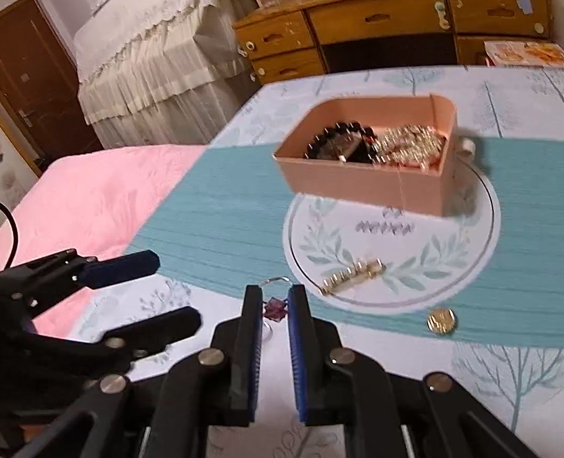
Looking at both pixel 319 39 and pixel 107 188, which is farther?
pixel 319 39

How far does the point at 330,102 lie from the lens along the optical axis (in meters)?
0.372

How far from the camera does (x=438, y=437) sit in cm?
5.3

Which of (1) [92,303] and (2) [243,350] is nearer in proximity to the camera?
(2) [243,350]

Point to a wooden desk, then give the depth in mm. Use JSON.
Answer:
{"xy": [376, 19], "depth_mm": 854}

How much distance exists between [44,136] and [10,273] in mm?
3330

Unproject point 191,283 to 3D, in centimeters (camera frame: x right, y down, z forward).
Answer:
(-9.2, 5.6, 31.5)

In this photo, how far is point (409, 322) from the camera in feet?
0.679

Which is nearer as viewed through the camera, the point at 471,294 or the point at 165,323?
the point at 165,323

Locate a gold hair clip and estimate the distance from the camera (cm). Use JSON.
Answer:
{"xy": [353, 277], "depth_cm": 25.0}

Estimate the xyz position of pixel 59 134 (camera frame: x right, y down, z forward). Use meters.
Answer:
(-2.290, -0.939, 2.586)

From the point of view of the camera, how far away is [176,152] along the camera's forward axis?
34.14 inches

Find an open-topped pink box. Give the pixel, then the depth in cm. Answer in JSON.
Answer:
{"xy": [356, 185], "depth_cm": 28.5}

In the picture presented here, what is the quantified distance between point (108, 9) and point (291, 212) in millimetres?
2038

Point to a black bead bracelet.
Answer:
[338, 139]

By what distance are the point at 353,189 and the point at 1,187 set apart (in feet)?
8.978

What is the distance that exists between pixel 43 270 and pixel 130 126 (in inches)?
75.88

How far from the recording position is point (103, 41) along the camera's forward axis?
1540 millimetres

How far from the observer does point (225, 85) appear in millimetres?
1300

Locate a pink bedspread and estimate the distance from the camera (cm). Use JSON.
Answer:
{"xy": [90, 206], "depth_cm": 88.3}

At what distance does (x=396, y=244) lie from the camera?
25.5 centimetres

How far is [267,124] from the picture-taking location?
488 mm
